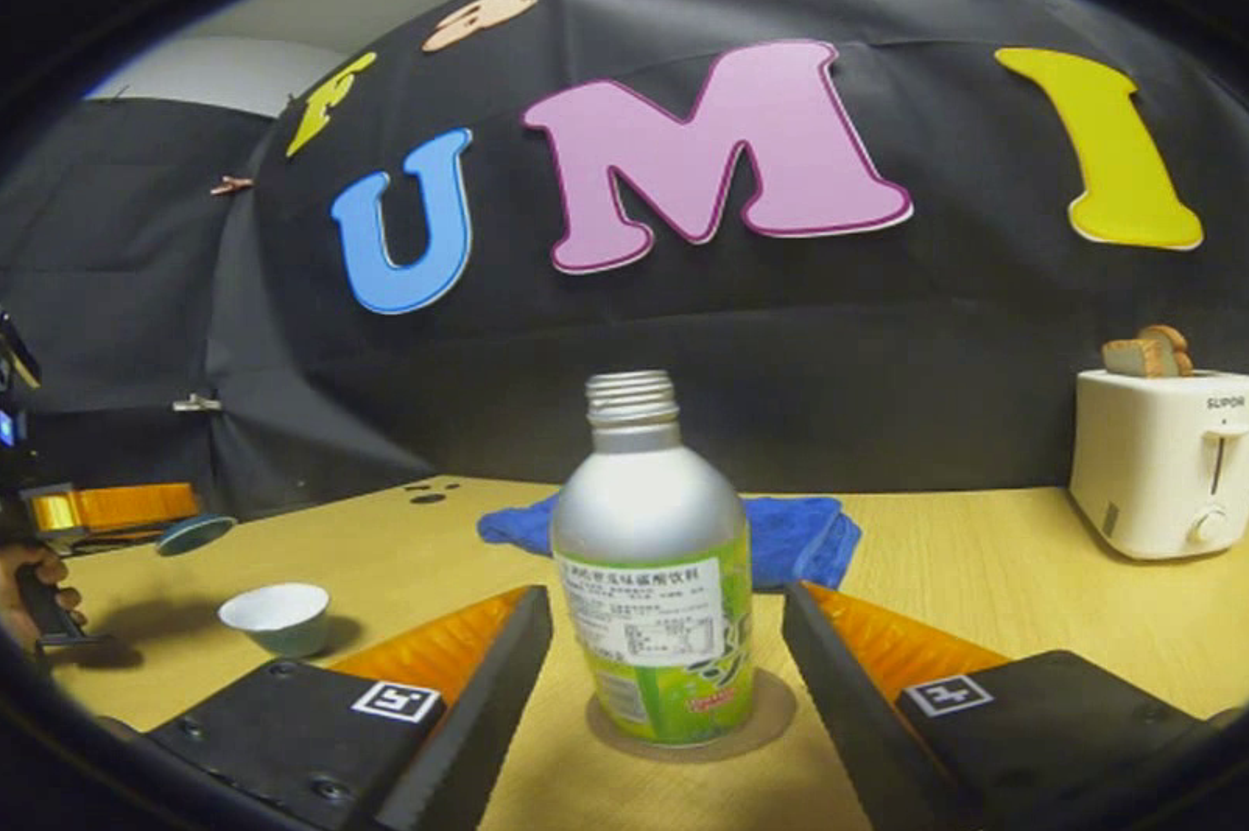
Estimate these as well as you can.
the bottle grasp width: 0.069 m
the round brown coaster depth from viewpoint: 0.186 m
